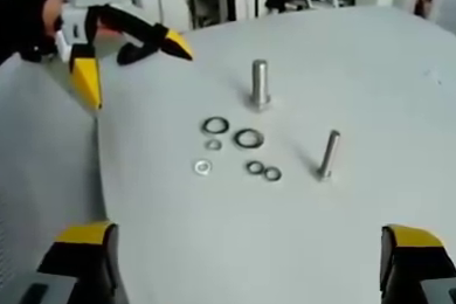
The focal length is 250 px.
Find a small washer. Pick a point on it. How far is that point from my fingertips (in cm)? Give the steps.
Where the fingertips would meet: at (246, 232), depth ≈ 12.5 cm
Small washer: at (248, 138), depth ≈ 29.1 cm
Ahead = object depth - fingertip depth = 29.1 - 12.5 = 16.6 cm
Right of the fingertips ≈ 0.7 cm
Down from the fingertips ≈ -3.9 cm
Distance = √(ahead² + right² + down²) = √(16.6² + 0.7² + (-3.9)²) = 17.1 cm
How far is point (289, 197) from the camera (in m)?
0.226
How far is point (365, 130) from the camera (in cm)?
29.2
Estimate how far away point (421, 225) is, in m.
0.180
